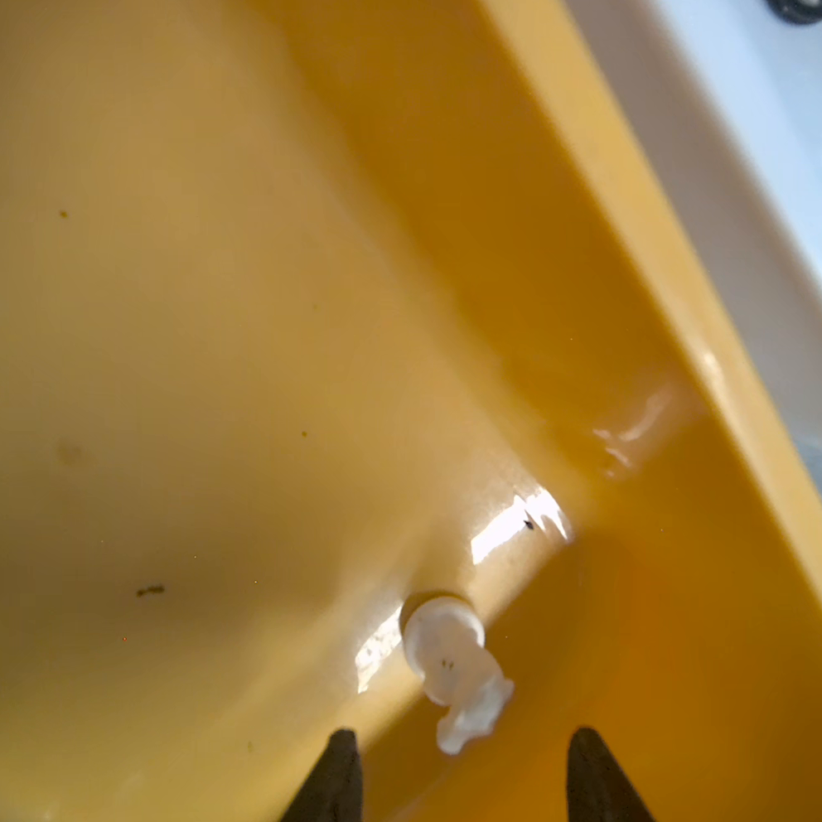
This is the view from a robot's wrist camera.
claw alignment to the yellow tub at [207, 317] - Left 0.046m / up 0.061m.
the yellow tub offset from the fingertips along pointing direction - 0.040m.
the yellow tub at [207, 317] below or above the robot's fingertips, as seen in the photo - Above.
